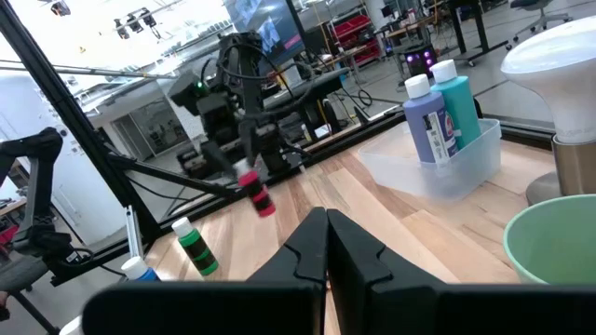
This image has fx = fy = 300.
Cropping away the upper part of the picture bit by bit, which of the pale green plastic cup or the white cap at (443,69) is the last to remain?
the pale green plastic cup

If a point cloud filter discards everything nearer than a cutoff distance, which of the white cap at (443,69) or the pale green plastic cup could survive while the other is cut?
the white cap

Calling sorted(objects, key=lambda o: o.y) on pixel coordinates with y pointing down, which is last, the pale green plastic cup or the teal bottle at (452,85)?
the pale green plastic cup

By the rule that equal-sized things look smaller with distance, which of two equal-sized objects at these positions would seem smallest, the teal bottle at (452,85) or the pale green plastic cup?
the teal bottle

